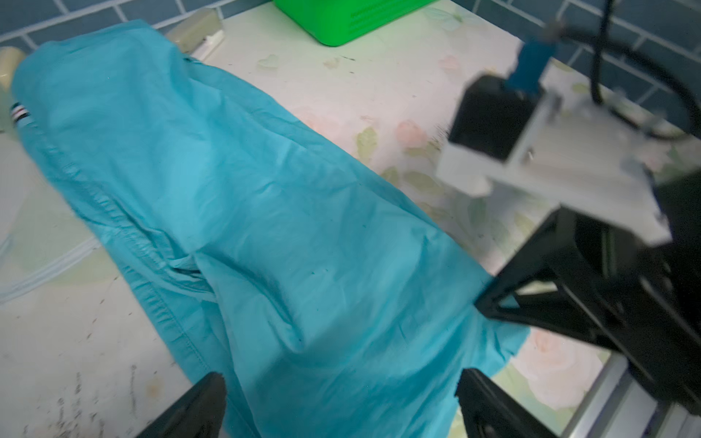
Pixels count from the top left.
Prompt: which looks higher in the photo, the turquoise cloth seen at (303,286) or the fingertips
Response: The turquoise cloth seen at (303,286) is higher in the photo.

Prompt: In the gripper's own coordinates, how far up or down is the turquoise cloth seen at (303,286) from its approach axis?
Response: You'd move 40 millimeters down.

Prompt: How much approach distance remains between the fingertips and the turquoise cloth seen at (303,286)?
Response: Looks like 94 millimeters.

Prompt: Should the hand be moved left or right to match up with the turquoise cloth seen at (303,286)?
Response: From what I can see, left.

